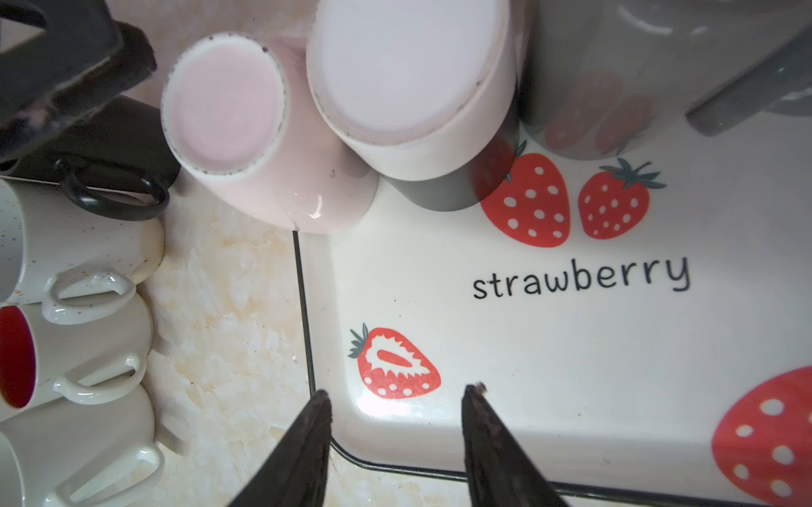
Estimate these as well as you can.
Query: Which is the farther of the strawberry tray at [613, 293] and the white mug at [72, 448] from the gripper's fingertips?
Result: The white mug.
Query: Across the image, toward the black mug at [111, 152], which way does the strawberry tray at [613, 293] need to go? Left or right?
Result: Left.
Query: Should the gripper move up or down in the image if it needs to get closer to the black mug at [111, 152]?
Result: Up.
Query: Looking at the strawberry tray at [613, 293], would the black mug at [111, 152] have to come closer to the camera or go farther from it to end up there?
Result: Closer.
